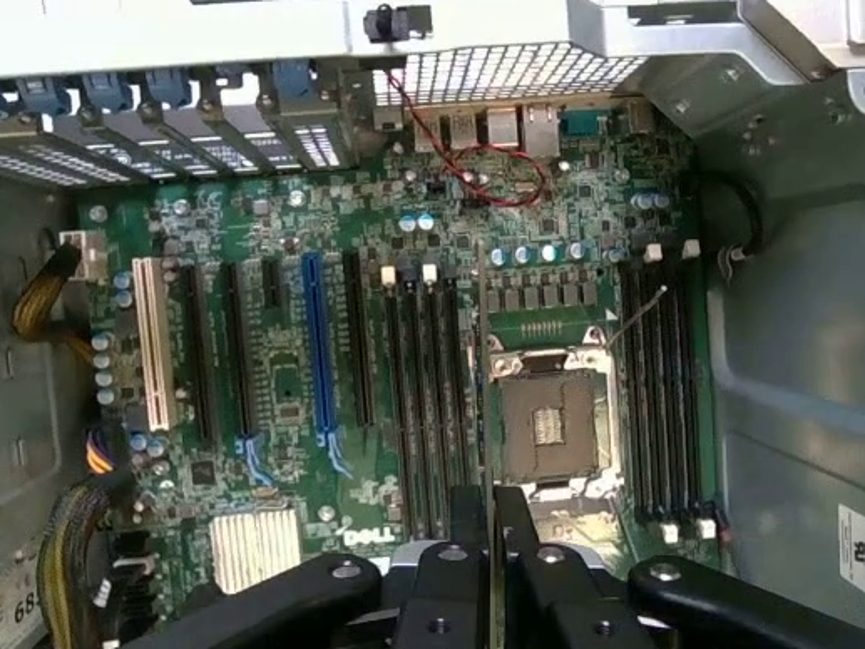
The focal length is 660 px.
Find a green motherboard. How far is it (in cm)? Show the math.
Pixel: (327, 321)
Opposite edges: (98, 391), (705, 331)
Size in the image = √((705 − 98)² + (391 − 331)²) = 610 px
Physical size ≈ 31.7 cm
Depth = focal length × physical size ÷ size in the image = 660 × 31.7 ÷ 610 = 34.3 cm
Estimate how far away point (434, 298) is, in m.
0.340
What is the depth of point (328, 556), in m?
0.108
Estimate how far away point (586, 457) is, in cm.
35.3
